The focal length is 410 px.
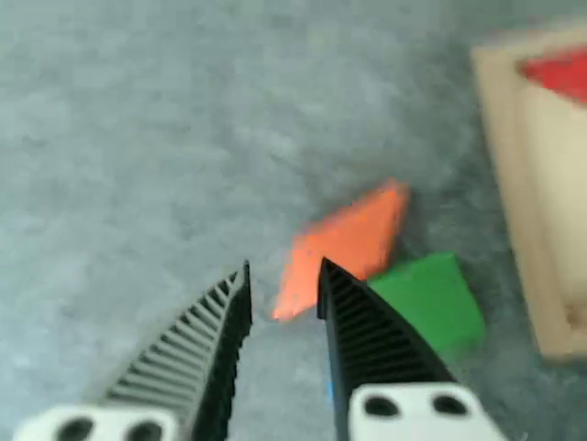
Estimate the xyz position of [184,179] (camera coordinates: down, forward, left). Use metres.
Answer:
(-0.022, 0.190, 0.050)

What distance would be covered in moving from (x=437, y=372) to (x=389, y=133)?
0.115 m

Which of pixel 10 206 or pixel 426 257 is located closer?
pixel 426 257

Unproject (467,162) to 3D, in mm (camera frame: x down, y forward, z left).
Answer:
(-26, 170, -72)

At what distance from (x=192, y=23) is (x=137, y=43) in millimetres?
29

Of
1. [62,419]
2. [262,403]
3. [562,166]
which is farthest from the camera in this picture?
[262,403]

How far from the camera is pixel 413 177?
6.83 inches

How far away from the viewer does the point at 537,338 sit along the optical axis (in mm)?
154

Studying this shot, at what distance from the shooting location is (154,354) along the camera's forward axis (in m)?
0.091

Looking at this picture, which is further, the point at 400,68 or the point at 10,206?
the point at 10,206

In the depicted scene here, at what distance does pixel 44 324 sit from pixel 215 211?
0.104m

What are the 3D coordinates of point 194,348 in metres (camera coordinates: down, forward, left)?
(0.027, 0.092, 0.022)

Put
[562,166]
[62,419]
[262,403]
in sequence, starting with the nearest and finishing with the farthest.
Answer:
[62,419] < [562,166] < [262,403]

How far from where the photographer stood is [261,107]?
18.5 centimetres

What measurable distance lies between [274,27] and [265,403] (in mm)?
167

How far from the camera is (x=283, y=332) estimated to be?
18.0 centimetres

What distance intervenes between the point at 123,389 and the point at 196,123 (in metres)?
0.135

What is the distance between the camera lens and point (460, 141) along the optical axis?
0.560 feet

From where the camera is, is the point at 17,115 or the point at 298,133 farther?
the point at 17,115

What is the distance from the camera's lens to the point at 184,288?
7.44 inches

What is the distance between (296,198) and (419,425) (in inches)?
4.81

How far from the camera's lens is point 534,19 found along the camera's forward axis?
16.4cm

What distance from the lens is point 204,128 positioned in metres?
0.189
